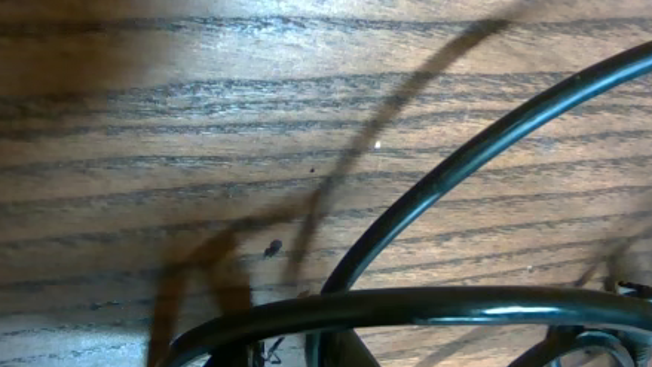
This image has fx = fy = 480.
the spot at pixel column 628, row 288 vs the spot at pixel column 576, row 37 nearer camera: The spot at pixel column 576, row 37.
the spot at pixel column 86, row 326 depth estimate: 8.3 centimetres.
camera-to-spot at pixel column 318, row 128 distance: 8.3 centimetres.
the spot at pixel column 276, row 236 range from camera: 9.0 centimetres.
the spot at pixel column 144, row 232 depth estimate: 7.9 centimetres.
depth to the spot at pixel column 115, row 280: 8.1 centimetres.
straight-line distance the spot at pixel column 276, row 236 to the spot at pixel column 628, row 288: 11.1 centimetres.
